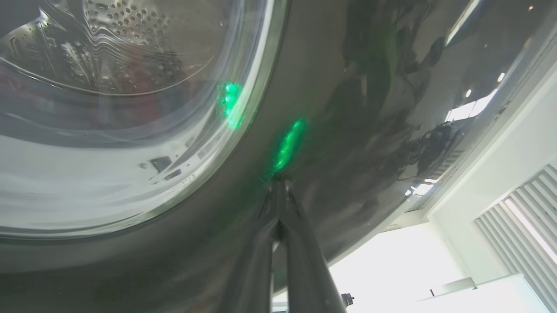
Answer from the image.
<question>What depth would a depth sensor at the camera report for the spot at (408, 234)?
A: 2.27 metres
B: 3.31 metres</question>
<answer>A</answer>
<question>Judging by depth only, is the spot at (428, 229) nearer to the viewer than the spot at (485, 289)?
A: No
B: Yes</question>
<answer>A</answer>
<question>I'd like to know the distance between the spot at (428, 229) and the spot at (485, 289).
A: 1.32 metres
B: 0.68 metres</question>
<answer>A</answer>
